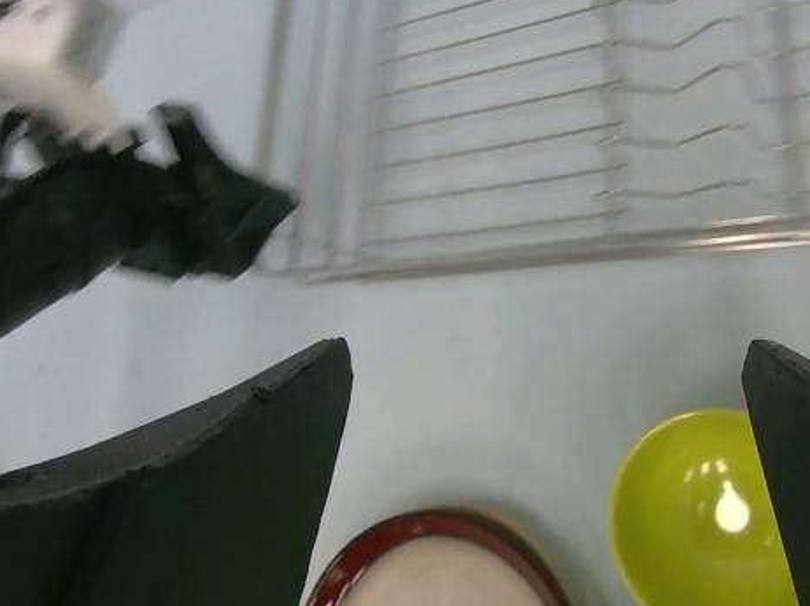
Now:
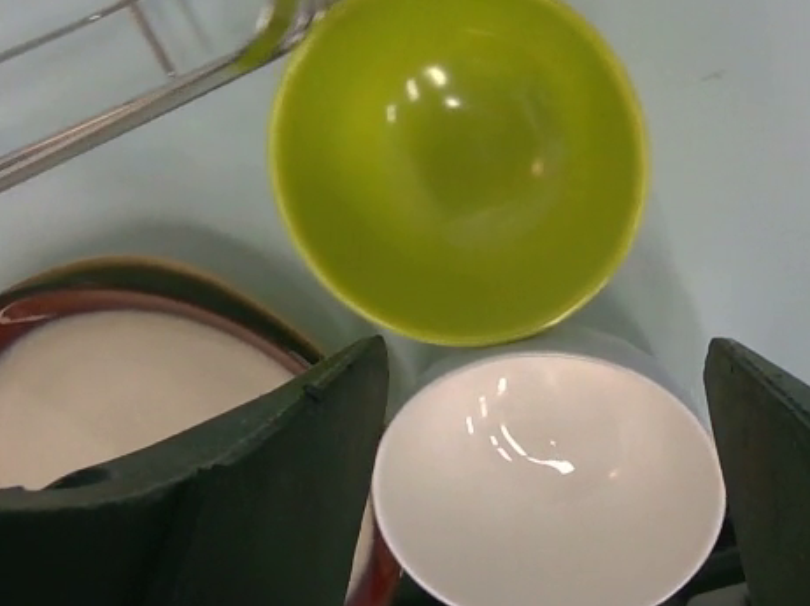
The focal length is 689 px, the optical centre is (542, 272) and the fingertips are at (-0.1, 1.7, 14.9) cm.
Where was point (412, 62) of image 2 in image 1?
[709, 454]
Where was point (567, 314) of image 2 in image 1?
out of view
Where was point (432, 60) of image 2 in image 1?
[720, 456]
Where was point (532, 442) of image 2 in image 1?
out of view
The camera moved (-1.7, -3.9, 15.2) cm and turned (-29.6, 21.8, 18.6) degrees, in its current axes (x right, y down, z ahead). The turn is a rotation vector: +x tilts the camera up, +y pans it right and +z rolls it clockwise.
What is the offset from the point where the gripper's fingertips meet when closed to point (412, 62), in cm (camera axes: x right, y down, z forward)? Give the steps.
Same point in image 1: (709, 454)
Lens distortion: small, but the parallax is too slight for a reliable depth
Estimated depth ≈ 22.0 cm
Right of the camera = (x − centre x) × depth / focal length = (412 − 542) × 22.0 / 689 = -4.2 cm
Down from the camera = (y − centre y) × depth / focal length = (62 − 272) × 22.0 / 689 = -6.7 cm
From the fingertips = (right, down, depth) − fingertips = (-4.2, -6.7, 22.0) − (-0.1, 1.7, 14.9) = (-4.1, -8.4, 7.1) cm
Between the fingers? no
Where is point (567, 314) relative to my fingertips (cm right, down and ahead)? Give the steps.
Same point in image 1: out of view, so can't triangulate
Estimated depth ≈ 21.1 cm
Right of the camera = (x − centre x) × depth / focal length = (567 − 542) × 21.1 / 689 = 0.8 cm
Down from the camera = (y − centre y) × depth / focal length = (314 − 272) × 21.1 / 689 = 1.3 cm
From the fingertips = (right, down, depth) − fingertips = (0.8, 1.3, 21.1) − (-0.1, 1.7, 14.9) = (0.9, -0.4, 6.2) cm
Between the fingers? no
